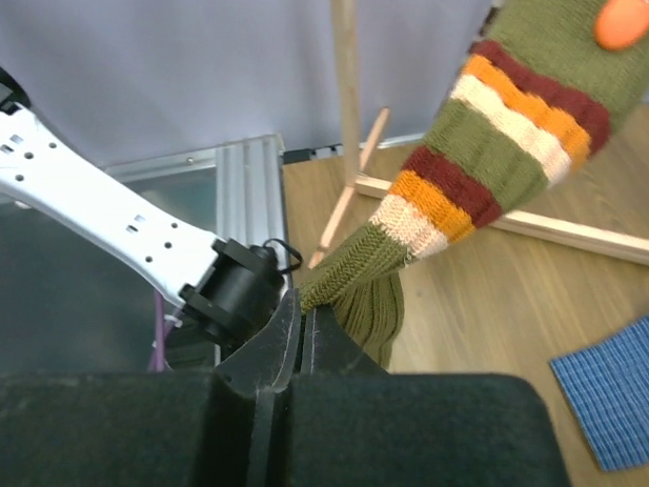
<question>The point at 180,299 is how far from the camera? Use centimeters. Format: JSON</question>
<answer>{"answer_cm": 33.3}</answer>
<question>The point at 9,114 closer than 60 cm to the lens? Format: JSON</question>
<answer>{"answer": true}</answer>
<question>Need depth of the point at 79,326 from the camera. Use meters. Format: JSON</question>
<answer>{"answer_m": 0.497}</answer>
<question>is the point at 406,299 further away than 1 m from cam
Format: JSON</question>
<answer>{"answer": false}</answer>
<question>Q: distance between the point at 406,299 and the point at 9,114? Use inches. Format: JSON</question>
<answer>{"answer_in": 15.8}</answer>
